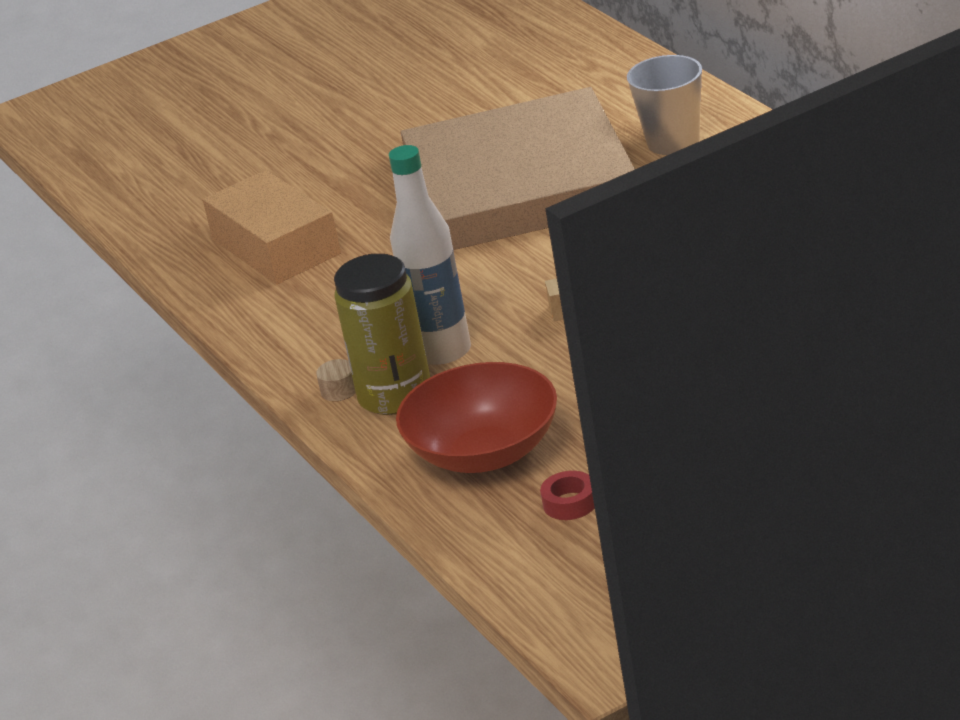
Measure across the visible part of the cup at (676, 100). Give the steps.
Real size ≈ 7.2 cm
Edges: (638, 112), (700, 93)
Size in pixels = √((700 - 638)² + (112 - 93)²) = 65 px
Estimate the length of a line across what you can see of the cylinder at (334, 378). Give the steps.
Real size ≈ 4.2 cm
Edges: (331, 361), (339, 400)
Size in pixels = √((339 - 331)² + (400 - 361)²) = 40 px
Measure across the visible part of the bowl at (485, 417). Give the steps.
Real size ≈ 15.0 cm
Edges: (396, 417), (552, 417)
Size in pixels = 552 - 396 = 156 px
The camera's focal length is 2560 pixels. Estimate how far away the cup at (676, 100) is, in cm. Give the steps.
Depth = focal length × real size / size in pixels = 2560 × 7.2 / 65 = 283.6 cm
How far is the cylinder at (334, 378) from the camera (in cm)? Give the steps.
Depth = focal length × real size / size in pixels = 2560 × 4.2 / 40 = 268.8 cm
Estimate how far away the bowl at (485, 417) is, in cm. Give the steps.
Depth = focal length × real size / size in pixels = 2560 × 15.0 / 156 = 246.2 cm
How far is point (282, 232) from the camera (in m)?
2.768
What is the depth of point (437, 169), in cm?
286.2
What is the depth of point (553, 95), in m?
2.967
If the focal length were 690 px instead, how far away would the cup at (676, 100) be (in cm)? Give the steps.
Depth = focal length × real size / size in pixels = 690 × 7.2 / 65 = 76.4 cm
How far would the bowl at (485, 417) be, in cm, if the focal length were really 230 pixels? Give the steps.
Depth = focal length × real size / size in pixels = 230 × 15.0 / 156 = 22.1 cm
